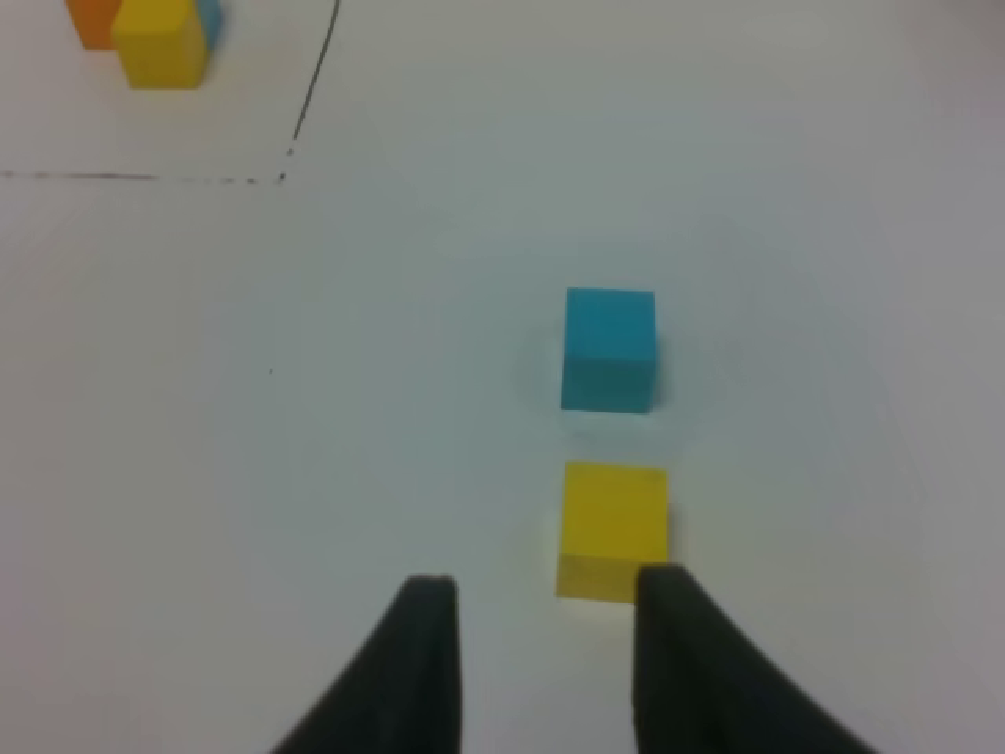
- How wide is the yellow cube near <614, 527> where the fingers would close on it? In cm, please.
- 3.9 cm
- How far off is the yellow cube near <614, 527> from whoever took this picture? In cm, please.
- 35.5 cm
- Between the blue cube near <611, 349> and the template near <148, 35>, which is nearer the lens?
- the blue cube
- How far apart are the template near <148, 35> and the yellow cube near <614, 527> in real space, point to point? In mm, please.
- 388 mm
